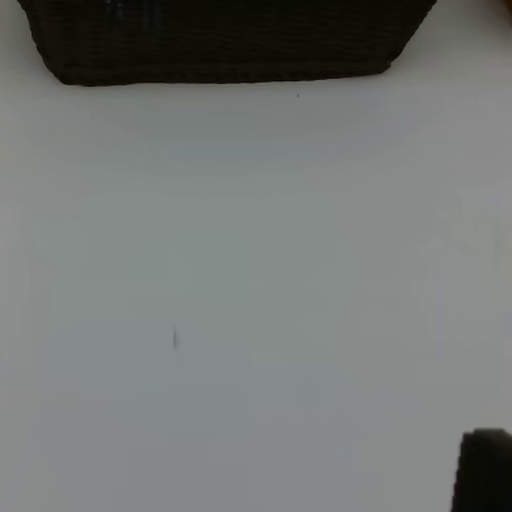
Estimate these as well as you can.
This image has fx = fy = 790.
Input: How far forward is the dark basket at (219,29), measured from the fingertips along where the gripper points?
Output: 16 in
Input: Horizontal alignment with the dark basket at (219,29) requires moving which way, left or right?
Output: right
